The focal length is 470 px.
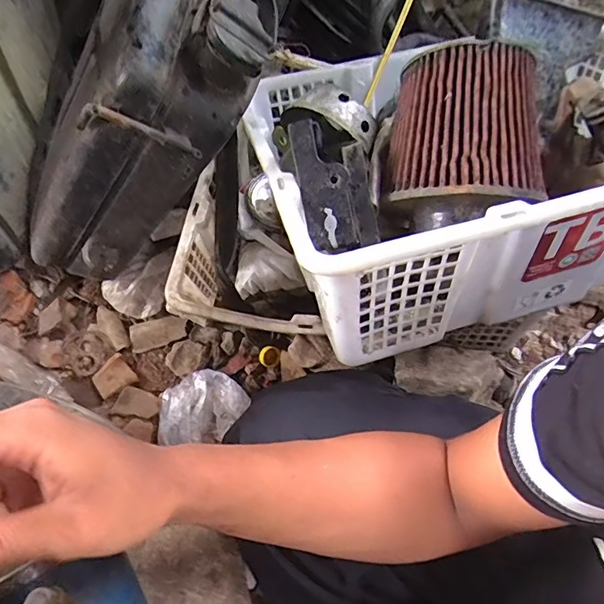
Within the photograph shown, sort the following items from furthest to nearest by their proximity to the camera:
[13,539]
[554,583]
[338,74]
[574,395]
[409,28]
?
[409,28]
[338,74]
[554,583]
[574,395]
[13,539]

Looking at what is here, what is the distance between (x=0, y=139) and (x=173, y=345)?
34.3 cm

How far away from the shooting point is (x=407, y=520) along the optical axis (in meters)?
0.34

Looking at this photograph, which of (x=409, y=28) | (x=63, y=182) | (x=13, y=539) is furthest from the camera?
(x=409, y=28)

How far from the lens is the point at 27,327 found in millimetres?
675

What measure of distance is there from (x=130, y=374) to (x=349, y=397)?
35.9 cm

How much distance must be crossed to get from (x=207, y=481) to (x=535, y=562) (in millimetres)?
270

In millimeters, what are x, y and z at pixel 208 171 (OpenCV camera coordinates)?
(-107, -149, 540)

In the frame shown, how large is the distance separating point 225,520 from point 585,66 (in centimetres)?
65.2

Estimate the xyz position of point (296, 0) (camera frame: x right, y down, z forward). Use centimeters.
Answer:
(-0.6, -38.0, 59.4)

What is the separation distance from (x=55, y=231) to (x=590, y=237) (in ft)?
1.81

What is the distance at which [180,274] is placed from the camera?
1.704ft

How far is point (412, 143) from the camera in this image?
397 mm

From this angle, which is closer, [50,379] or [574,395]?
[574,395]

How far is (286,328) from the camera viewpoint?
0.51 metres

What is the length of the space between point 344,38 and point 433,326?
389 millimetres

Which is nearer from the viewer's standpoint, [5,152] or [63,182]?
[63,182]

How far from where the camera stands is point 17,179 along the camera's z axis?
643 mm

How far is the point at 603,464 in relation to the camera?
0.839ft

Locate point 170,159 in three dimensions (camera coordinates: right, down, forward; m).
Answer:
(-0.125, -0.136, 0.449)

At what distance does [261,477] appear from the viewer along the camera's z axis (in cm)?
29.9

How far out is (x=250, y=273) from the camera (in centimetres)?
63.8

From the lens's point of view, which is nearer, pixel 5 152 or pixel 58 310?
pixel 5 152
